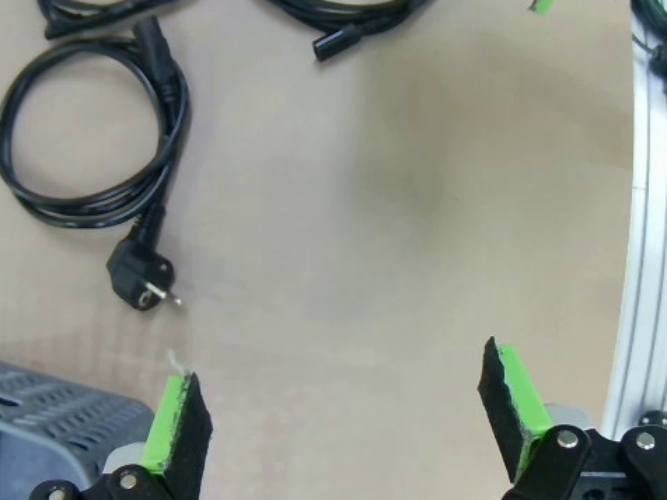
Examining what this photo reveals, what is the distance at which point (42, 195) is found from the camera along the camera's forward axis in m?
0.33

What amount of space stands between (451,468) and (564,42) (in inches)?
12.49

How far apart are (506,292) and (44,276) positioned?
32.3 centimetres

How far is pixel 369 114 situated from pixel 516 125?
0.335 feet

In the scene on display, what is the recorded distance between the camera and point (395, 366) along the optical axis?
32.1 centimetres

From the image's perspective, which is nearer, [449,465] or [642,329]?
[449,465]

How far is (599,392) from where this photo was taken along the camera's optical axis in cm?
31.9

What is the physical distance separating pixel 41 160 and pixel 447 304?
0.31 meters

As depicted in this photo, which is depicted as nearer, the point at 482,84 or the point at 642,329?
the point at 482,84

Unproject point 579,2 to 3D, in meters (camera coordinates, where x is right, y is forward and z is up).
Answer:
(0.191, 0.332, 0.194)

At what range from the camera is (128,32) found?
13.06 inches

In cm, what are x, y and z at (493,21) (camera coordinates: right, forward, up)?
(11.5, 33.1, 16.6)

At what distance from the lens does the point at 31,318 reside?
32.4 cm

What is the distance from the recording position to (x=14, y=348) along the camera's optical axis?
323 millimetres

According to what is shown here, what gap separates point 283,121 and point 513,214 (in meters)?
0.17

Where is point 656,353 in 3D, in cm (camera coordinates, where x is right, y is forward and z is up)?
(34.6, 46.3, -11.3)

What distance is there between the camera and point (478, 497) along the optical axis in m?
0.32

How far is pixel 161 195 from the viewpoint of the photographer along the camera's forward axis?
0.32m

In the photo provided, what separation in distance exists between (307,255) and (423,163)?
3.82 inches

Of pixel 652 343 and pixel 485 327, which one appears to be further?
pixel 652 343

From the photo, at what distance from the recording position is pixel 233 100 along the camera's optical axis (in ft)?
1.08
